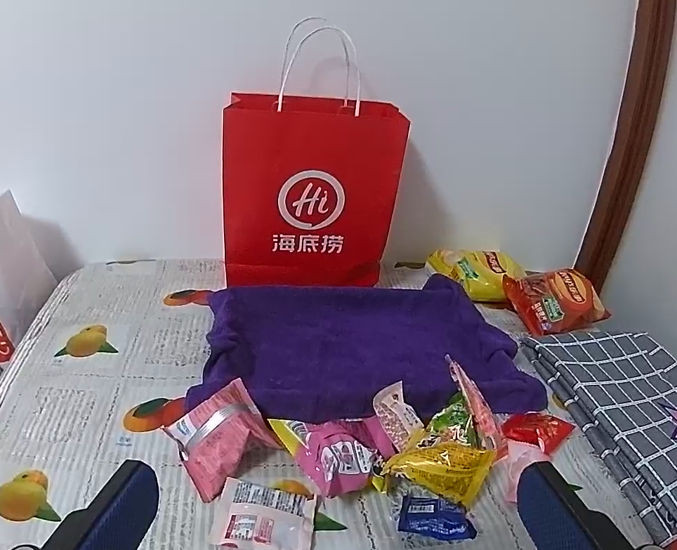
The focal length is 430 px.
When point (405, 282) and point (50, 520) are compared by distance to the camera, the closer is point (50, 520).
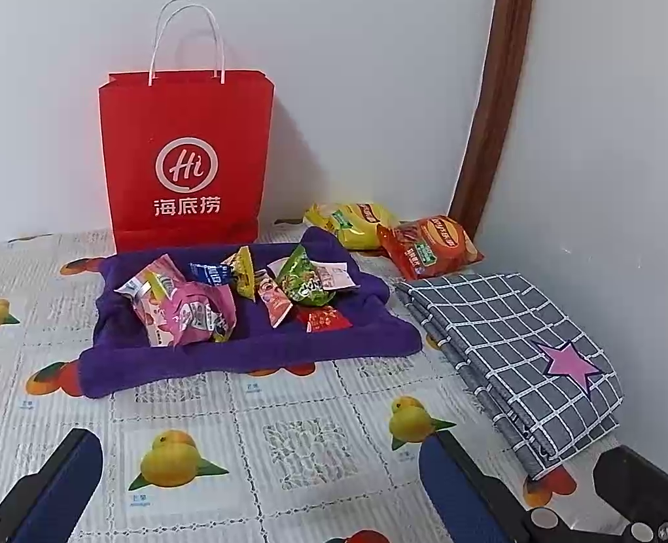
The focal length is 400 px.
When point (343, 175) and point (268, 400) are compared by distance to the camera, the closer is point (268, 400).
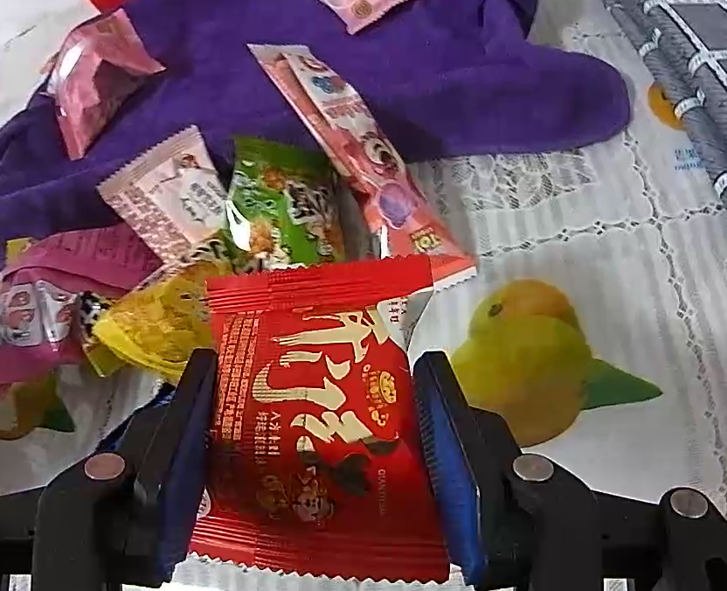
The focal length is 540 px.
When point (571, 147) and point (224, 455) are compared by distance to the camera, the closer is point (224, 455).
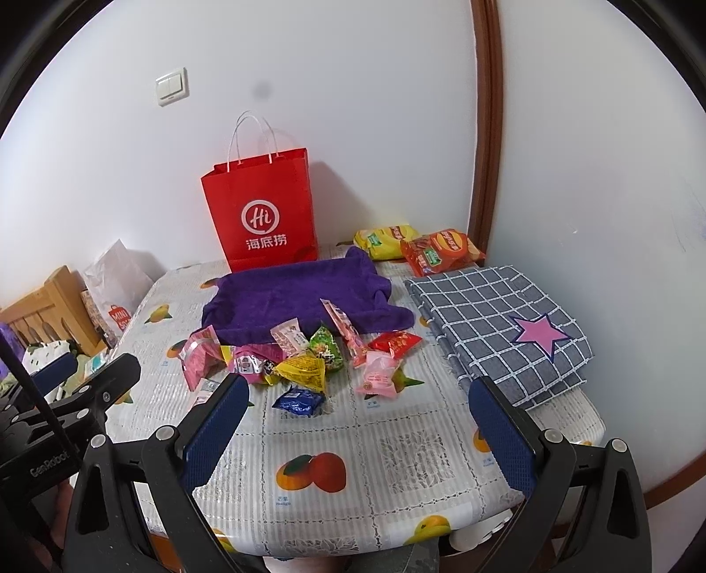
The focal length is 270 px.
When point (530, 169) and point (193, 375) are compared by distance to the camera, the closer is point (193, 375).
